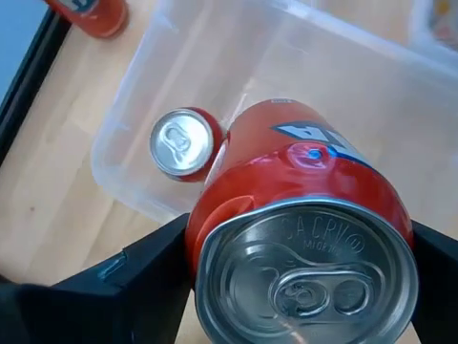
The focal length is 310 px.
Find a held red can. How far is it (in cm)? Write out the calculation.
Location: (302, 240)
Opposite edges: (189, 221), (409, 221)
Size in pixels = 409 - 189 = 220 px
True size ≈ 6.0 cm
Depth = focal length · true size / size in pixels = 310 · 6.0 / 220 = 8.5 cm
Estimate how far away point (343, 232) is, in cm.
7.6
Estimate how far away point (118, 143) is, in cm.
39.7
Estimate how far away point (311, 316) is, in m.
0.08
